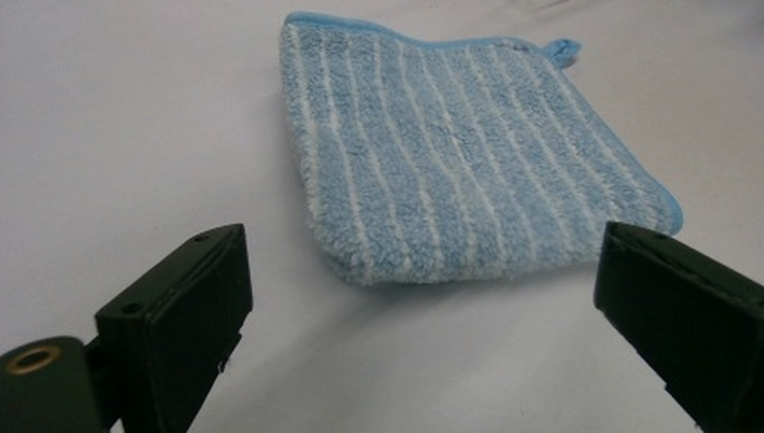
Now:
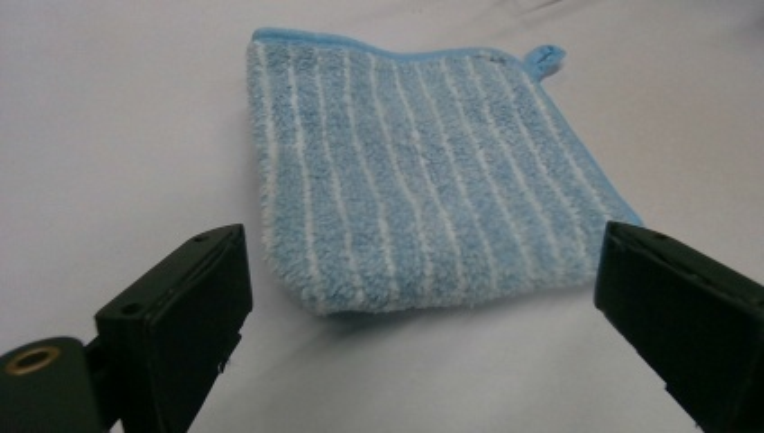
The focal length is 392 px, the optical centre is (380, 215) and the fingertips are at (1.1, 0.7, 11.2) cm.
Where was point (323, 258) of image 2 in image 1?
[370, 226]
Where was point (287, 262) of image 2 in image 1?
[335, 229]
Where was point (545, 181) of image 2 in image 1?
[575, 160]
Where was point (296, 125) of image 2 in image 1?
[330, 106]
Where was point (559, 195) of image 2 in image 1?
[591, 172]
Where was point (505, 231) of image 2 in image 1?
[541, 206]
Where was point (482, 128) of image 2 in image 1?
[509, 112]
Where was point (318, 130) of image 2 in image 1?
[351, 111]
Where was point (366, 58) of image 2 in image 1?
[395, 44]
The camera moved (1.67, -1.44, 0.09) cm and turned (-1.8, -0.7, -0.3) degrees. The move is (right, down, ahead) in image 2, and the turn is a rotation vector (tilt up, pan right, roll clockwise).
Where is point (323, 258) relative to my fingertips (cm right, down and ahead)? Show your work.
Same point in image 1: (370, 226)
Lens distortion: small
Without the rotation = (370, 226) rotated by (1.8, 0.7, 0.3) degrees = (375, 214)
Disparity in x = 375 - 323 = 52 px
Pixels from centre = 375 - 380 = -5 px
Depth = (focal length * move right - pixels from centre * move ahead) / disparity = (392 * 1.67 - (-5) * 0.09) / 52 = (654.64 - (-0.45)) / 52 = 655.09 / 52 = 12.6 cm
Right of the camera = (x - centre x) * depth / focal length = (323 - 380) * 12.6 / 392 = -1.8 cm
Down from the camera = (y - centre y) * depth / focal length = (258 - 215) * 12.6 / 392 = 1.4 cm
From the fingertips = (right, down, depth) - fingertips = (-1.8, 1.4, 12.6) - (1.1, 0.7, 11.2) = (-2.9, 0.7, 1.4) cm
Between the fingers? maybe
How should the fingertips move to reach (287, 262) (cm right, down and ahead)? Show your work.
Same point in image 1: (335, 229)
Lens distortion: small
Without the rotation = (335, 229) rotated by (1.8, 0.7, 0.3) degrees = (340, 216)
Disparity in x = 340 - 287 = 53 px
Pixels from centre = 340 - 380 = -40 px
Depth = (focal length * move right - pixels from centre * move ahead) / disparity = (392 * 1.67 - (-40) * 0.09) / 53 = (654.64 - (-3.6)) / 53 = 658.24 / 53 = 12.4 cm
Right of the camera = (x - centre x) * depth / focal length = (287 - 380) * 12.4 / 392 = -2.9 cm
Down from the camera = (y - centre y) * depth / focal length = (262 - 215) * 12.4 / 392 = 1.5 cm
From the fingertips = (right, down, depth) - fingertips = (-2.9, 1.5, 12.4) - (1.1, 0.7, 11.2) = (-4.0, 0.8, 1.2) cm
Between the fingers? maybe
